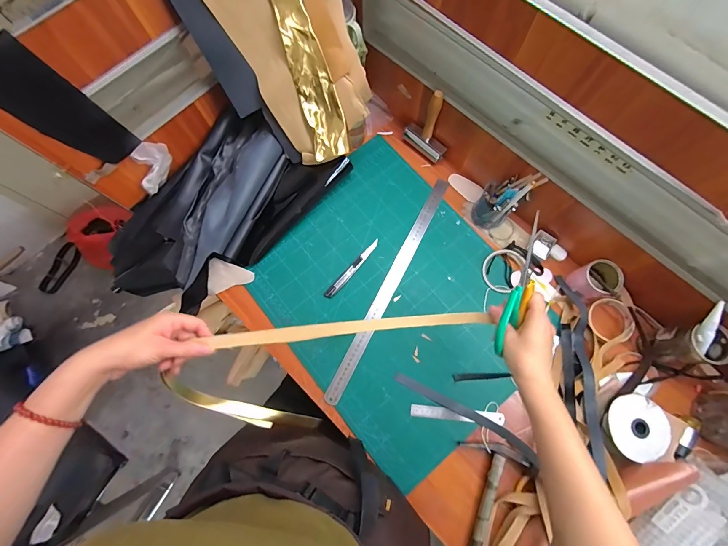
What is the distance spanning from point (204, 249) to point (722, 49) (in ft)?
2.52

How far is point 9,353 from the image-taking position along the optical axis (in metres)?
1.14

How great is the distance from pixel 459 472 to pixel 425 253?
41.0cm

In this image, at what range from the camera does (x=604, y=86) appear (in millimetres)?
416

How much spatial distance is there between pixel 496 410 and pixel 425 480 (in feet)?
0.59

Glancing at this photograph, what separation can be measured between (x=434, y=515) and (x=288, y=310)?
45.5 centimetres

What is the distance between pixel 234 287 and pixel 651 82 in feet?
2.35

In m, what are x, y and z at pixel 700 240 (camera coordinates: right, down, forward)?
(0.476, -0.046, 0.464)

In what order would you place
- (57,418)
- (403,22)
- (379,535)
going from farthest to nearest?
(403,22), (379,535), (57,418)

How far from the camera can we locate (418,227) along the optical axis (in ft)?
2.29

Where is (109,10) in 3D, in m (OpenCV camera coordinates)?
(-0.349, -0.359, 0.449)

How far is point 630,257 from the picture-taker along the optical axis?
0.60m

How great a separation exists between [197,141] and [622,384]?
37.35 inches

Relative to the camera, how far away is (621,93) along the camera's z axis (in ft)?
1.34

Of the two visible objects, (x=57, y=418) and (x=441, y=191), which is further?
(x=441, y=191)

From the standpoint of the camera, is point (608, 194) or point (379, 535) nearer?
point (379, 535)

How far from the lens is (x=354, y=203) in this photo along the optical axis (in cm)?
72.0

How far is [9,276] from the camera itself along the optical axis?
53.46 inches

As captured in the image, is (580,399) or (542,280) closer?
(580,399)

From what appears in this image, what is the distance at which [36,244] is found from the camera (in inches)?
53.46

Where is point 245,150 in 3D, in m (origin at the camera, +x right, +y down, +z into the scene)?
(-0.236, -0.246, 0.655)

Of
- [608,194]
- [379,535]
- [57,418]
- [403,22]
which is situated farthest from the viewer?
[403,22]

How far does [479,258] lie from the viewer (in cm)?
68.0
